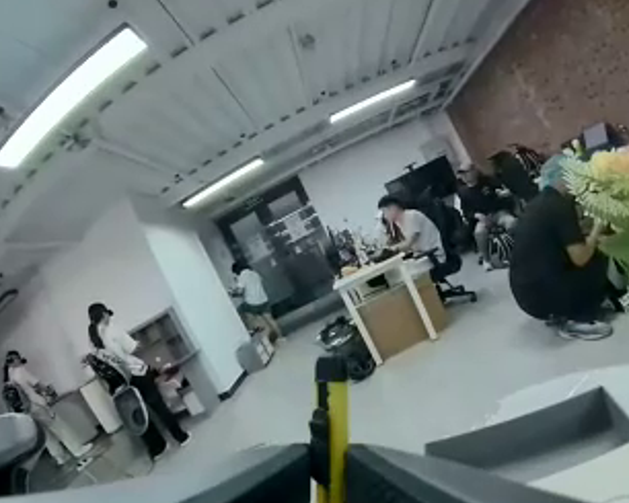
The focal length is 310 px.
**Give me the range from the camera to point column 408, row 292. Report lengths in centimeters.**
238.3 cm

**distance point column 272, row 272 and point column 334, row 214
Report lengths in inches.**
53.2 in

